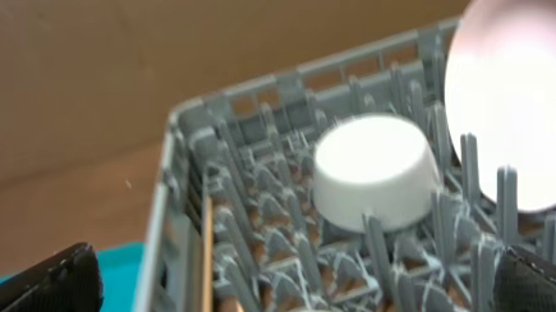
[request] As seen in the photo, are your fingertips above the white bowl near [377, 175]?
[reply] No
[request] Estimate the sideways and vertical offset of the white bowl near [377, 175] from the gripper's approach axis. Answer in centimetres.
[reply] Right by 6.2 centimetres, down by 10.5 centimetres
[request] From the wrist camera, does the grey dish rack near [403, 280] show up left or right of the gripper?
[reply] Right
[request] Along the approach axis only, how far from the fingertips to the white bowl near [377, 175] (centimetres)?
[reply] 20.2 centimetres
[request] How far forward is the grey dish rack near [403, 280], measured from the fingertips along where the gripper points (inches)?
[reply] 4.4 inches
